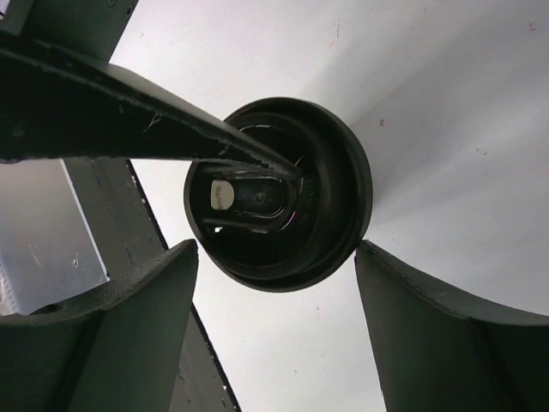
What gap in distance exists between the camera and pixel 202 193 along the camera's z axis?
16.0 centimetres

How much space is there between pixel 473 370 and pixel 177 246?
0.11m

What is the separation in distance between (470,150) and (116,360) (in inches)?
7.87

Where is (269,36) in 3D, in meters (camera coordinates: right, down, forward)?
(-0.007, -0.131, 0.256)

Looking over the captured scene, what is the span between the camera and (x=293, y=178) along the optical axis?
0.14m

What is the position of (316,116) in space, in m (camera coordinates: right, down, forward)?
(0.016, -0.039, 0.142)

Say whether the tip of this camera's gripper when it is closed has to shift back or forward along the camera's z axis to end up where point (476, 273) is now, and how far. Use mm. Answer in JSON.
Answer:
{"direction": "forward", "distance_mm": 49}

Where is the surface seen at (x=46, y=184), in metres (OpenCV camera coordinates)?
(-0.344, -0.036, 0.493)

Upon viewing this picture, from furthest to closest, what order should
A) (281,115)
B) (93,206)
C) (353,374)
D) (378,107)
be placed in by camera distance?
(93,206)
(353,374)
(378,107)
(281,115)

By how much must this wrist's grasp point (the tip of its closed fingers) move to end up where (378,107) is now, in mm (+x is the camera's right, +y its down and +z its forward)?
(66, -82, 68)

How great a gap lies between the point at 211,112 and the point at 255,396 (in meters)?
0.27

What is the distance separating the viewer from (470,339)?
60 mm

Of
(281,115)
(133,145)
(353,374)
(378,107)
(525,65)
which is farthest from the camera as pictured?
(353,374)

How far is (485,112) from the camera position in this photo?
18.6cm

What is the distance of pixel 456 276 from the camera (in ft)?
0.67

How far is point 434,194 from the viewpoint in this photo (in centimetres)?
20.6

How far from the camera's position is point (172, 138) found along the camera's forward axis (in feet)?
0.28

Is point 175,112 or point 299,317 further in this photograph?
point 299,317

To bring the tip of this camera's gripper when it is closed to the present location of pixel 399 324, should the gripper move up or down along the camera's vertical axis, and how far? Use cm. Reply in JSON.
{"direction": "down", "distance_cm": 1.7}

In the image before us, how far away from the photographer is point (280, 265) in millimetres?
145

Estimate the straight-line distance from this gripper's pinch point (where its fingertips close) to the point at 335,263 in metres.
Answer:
0.03

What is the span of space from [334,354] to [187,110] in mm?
230

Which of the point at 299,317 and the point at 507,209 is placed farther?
the point at 299,317

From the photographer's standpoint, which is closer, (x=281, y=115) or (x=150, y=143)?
(x=150, y=143)

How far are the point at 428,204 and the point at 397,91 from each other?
0.07 meters

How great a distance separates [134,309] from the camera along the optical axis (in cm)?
8.5

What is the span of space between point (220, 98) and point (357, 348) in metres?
0.23
